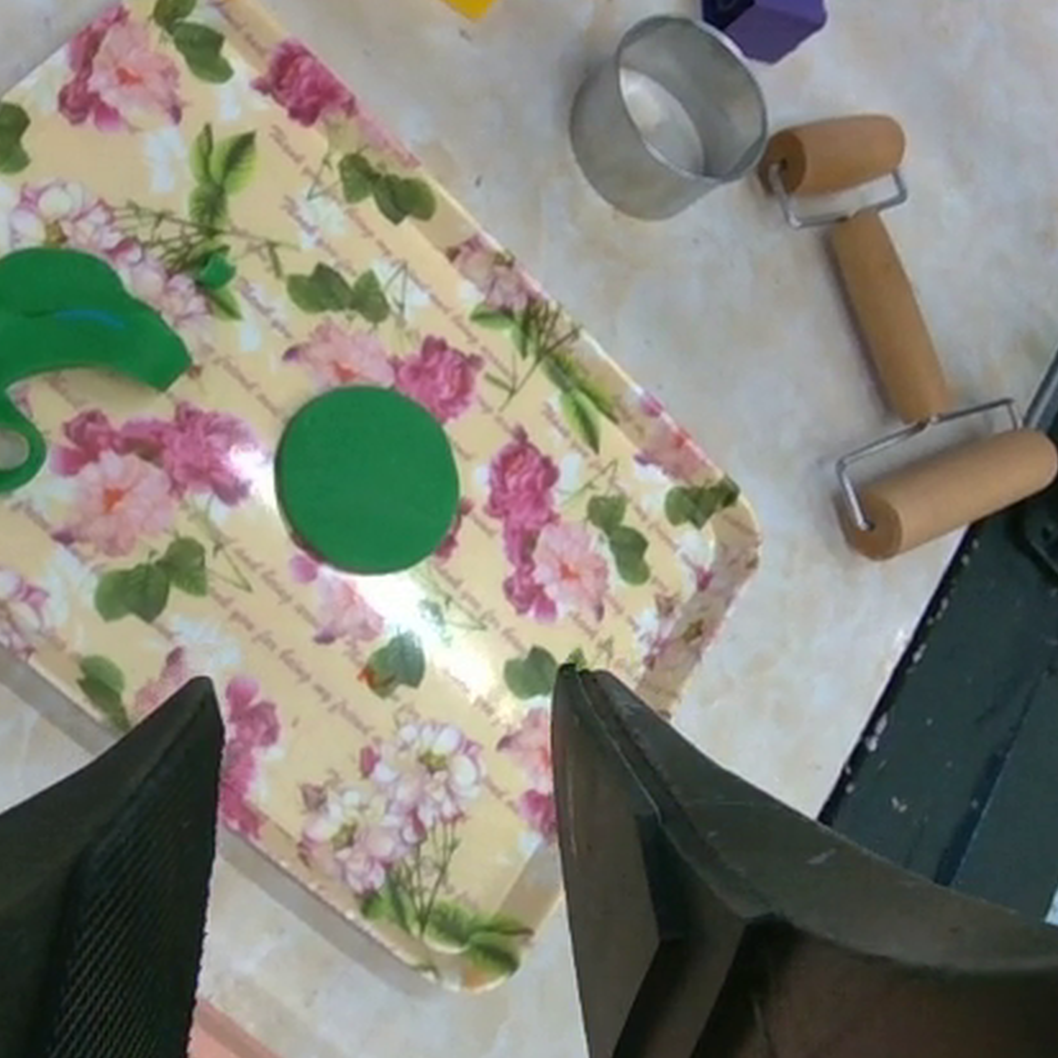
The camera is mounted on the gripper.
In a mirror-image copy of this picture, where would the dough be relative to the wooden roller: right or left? right
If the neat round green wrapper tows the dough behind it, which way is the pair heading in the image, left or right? right
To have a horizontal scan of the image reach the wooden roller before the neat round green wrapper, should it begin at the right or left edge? right
